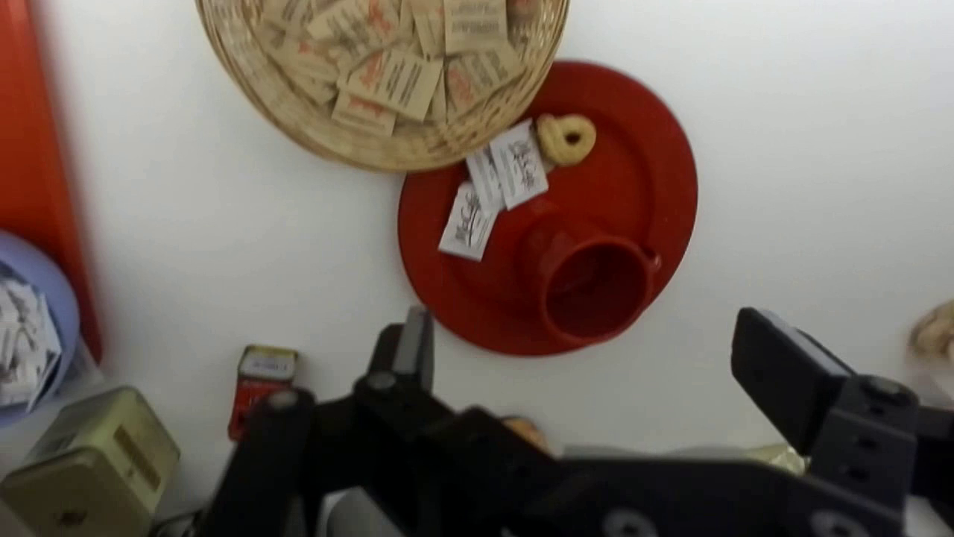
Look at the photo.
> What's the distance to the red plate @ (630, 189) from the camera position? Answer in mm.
Estimated at 480 mm.
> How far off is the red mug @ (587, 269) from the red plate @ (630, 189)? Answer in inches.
Estimated: 3.2 in.
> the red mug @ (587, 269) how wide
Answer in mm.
I'd say 110 mm.
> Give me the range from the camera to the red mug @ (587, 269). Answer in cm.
About 47.7 cm from the camera.
